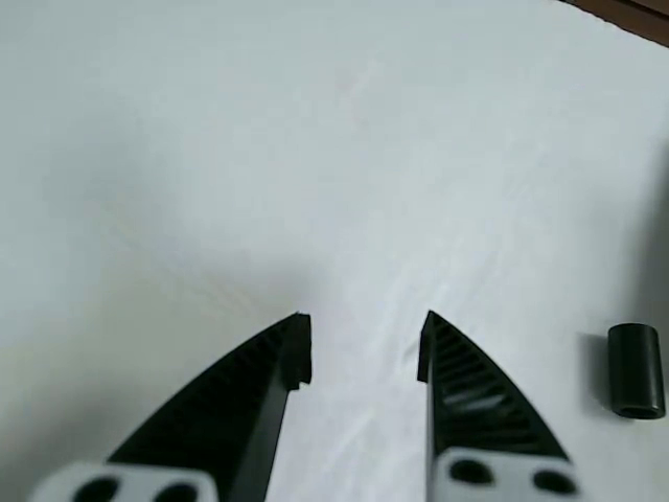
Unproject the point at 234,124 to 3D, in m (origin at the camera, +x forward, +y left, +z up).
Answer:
(0.249, 0.053, 0.066)

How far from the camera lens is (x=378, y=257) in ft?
0.71

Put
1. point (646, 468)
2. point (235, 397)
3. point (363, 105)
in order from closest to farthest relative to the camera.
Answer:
1. point (235, 397)
2. point (646, 468)
3. point (363, 105)

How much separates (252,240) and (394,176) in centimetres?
8.1

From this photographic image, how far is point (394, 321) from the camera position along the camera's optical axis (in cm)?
20.1

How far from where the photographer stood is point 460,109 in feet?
0.90

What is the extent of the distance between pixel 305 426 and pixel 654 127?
0.884 ft

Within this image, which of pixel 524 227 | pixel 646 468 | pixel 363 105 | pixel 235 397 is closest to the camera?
pixel 235 397

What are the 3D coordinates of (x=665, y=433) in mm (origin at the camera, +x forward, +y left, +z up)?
(189, -133, -74)

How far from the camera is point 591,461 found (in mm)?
181

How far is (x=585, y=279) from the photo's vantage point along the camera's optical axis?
0.732 ft

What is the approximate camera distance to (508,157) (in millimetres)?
258

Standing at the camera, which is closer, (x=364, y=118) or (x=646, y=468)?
(x=646, y=468)

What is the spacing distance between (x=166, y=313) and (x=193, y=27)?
0.614ft

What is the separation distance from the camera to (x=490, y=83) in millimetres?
289

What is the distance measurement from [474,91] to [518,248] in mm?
109

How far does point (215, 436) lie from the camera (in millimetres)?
86

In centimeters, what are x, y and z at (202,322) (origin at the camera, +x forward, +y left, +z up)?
(19.2, 5.4, -3.0)

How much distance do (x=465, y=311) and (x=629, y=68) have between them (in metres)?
0.23

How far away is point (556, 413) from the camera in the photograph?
0.19m

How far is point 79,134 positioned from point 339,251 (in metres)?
0.14

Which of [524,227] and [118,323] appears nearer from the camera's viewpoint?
[118,323]
